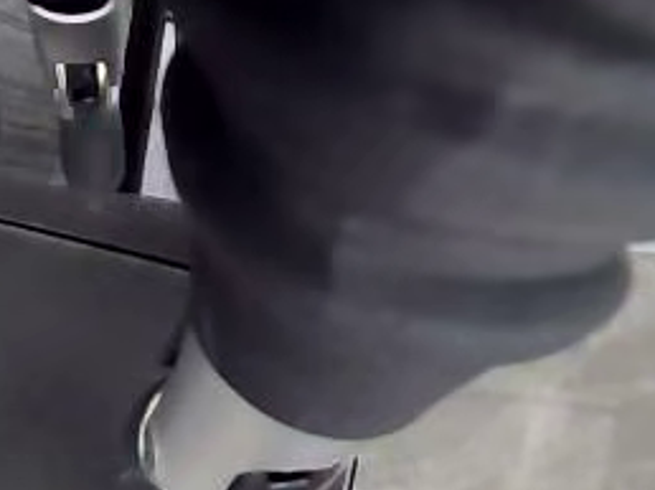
How much extra distance from the camera does the surface at x=189, y=448 have compared with the surface at x=244, y=371, in cm? No need to be exact. Leave out the unit.
3
Compute the depth of the surface at x=237, y=399 in camera coordinates. I need it in cm. No need to be exact. Leave out the unit.
9
What distance separates the surface at x=498, y=443 from the camera, in cm? No need to be exact. Leave out the unit.
13
What's the camera's distance to the surface at x=234, y=338, in cm? No need to be exact. Leave out the unit.
8
From this vantage point, how far off is the surface at x=163, y=118, in cm? No need to be exact. Leave out the unit.
8
distance the surface at x=498, y=443 and the surface at x=189, y=448
I need it in cm. No need to be exact. Leave out the unit.
5
I'd like the distance from the camera to the surface at x=336, y=161. I need it in cm. No need to be exact. Leave out the unit.
6
Can you estimate how far the surface at x=336, y=161 is from the surface at x=163, y=118, in cm? No need to be exact. Leave out the unit.
2
